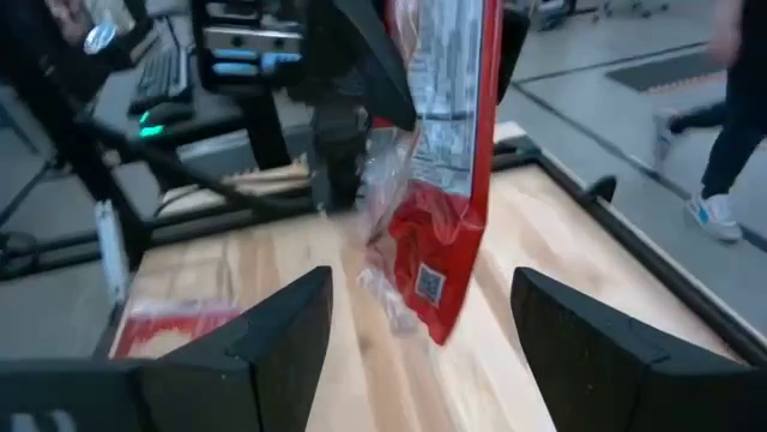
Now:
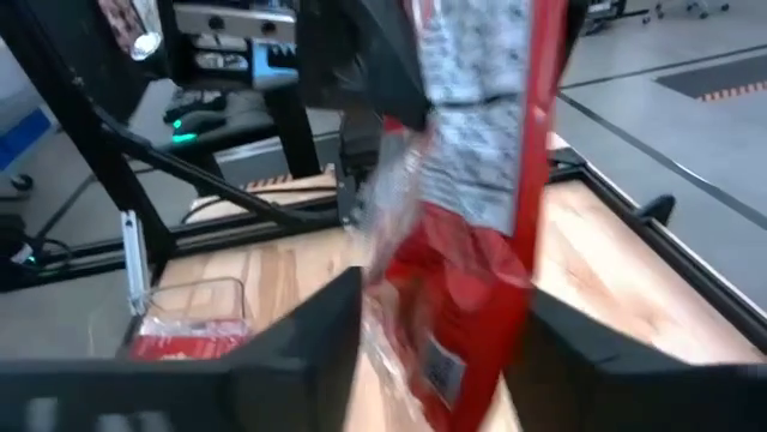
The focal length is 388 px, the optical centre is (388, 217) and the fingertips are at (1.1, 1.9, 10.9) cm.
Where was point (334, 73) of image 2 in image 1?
[332, 81]
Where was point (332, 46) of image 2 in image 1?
[331, 57]
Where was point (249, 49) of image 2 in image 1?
[259, 59]
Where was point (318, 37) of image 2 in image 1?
[319, 50]
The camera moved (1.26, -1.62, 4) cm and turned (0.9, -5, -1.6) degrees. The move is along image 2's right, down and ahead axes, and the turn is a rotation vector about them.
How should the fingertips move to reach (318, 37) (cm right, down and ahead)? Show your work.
In image 1: (319, 50)
Lens distortion: small
Without the rotation = (319, 50) rotated by (-0.9, 5, 1.6) degrees = (358, 58)
Parallax in x = 358 - 318 = 40 px
Pixels from centre = 358 - 388 = -30 px
Depth = (focal length * move right - pixels from centre * move ahead) / parallax = (388 * 1.26 - (-30) * 4) / 40 = (488.88 - (-120)) / 40 = 608.88 / 40 = 15.2 cm
Right of the camera = (x - centre x) * depth / focal length = (318 - 388) * 15.2 / 388 = -2.7 cm
Down from the camera = (y - centre y) * depth / focal length = (37 - 217) * 15.2 / 388 = -7.1 cm
Offset = (right, down, depth) - fingertips = (-2.7, -7.1, 15.2) - (1.1, 1.9, 10.9) = (-3.8, -9.0, 4.3) cm
Would the fingertips close on that exact spot? no
